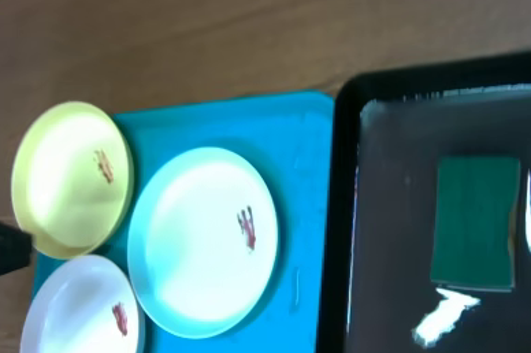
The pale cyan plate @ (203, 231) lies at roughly 45.2 cm from the camera.
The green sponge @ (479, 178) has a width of 5.1 cm.
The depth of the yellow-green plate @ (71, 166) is 54.5 cm.
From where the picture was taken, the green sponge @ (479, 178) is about 31.0 cm away.
